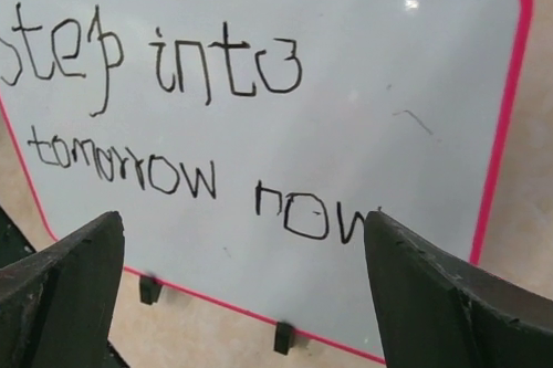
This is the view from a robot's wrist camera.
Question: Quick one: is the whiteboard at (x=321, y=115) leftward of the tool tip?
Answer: Nope.

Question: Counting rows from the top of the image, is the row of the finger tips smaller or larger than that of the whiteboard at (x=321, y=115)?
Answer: Larger.

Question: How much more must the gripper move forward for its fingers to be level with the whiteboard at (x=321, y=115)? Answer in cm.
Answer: 12.6

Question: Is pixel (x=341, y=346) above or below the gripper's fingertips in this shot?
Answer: Below.

